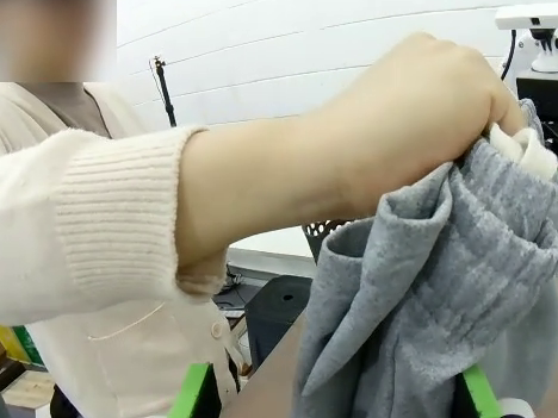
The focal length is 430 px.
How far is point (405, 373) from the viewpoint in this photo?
136 millimetres

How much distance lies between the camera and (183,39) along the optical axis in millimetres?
2154

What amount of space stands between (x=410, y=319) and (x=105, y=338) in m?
0.51

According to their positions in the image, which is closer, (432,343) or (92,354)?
(432,343)

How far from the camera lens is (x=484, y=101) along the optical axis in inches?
6.00

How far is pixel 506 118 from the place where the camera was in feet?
0.52

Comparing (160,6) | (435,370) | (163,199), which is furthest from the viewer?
(160,6)

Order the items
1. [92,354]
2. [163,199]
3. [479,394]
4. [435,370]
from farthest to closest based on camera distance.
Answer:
[92,354] → [163,199] → [435,370] → [479,394]

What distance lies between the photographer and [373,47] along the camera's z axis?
1.70 metres

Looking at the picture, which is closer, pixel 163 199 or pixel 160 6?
pixel 163 199

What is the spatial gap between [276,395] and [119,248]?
548mm

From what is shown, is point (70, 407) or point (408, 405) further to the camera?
point (70, 407)

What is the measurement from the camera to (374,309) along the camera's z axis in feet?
0.44

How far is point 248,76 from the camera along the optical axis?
2.05 meters

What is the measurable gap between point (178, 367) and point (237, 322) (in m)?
1.37

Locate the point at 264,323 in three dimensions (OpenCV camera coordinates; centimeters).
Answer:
(-4.6, 35.1, 129.1)

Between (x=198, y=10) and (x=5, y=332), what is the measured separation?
7.114ft

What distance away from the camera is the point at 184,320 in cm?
63.9

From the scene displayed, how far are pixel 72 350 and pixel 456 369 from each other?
0.54 meters

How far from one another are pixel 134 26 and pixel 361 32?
1361mm

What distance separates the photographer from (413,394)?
136mm

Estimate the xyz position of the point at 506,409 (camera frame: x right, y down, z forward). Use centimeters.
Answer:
(6.0, 5.2, 9.4)

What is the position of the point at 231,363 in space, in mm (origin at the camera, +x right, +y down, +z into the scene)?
(-84, 272, 723)
